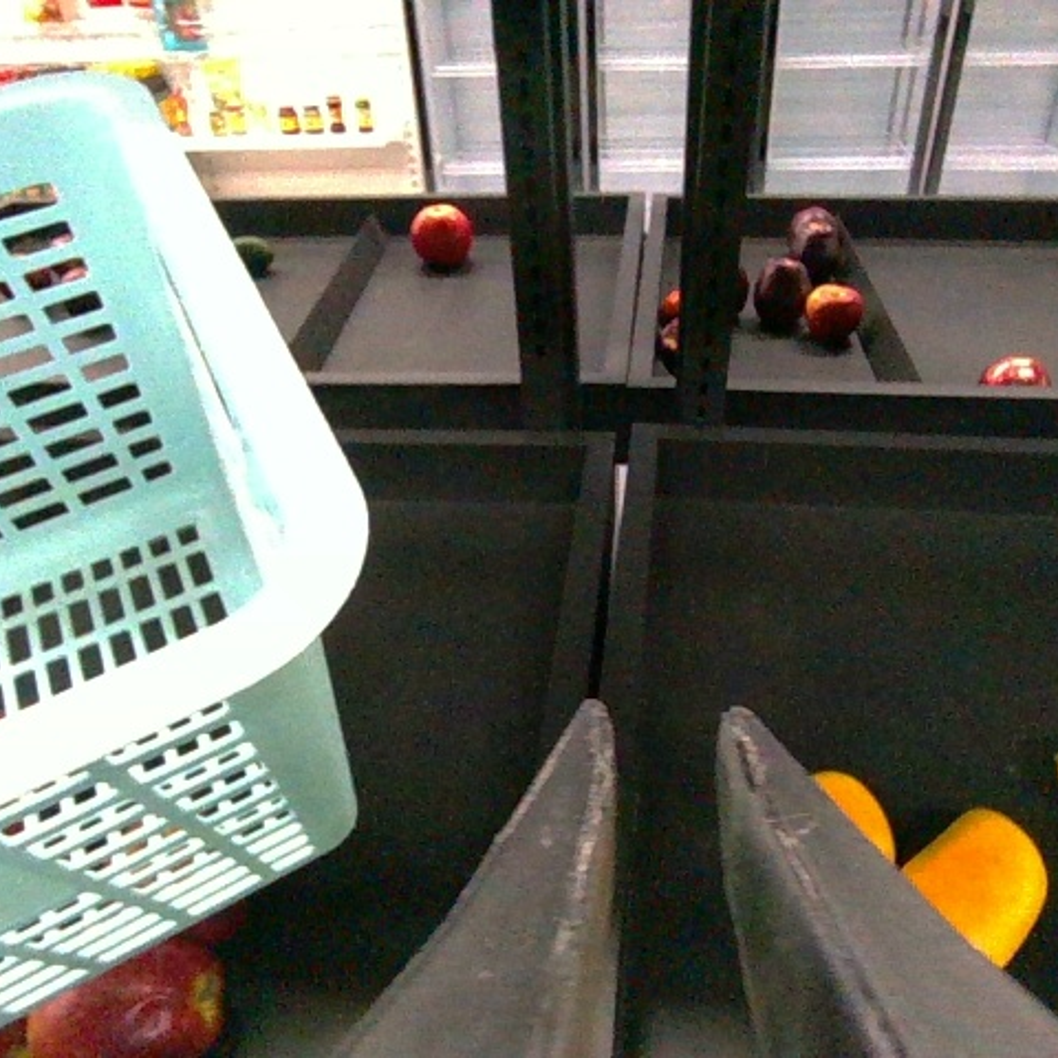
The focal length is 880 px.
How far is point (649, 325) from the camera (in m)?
1.098
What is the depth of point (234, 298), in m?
0.242
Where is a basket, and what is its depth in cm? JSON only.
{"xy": [104, 571], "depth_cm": 42.8}
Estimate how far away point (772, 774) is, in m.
0.084
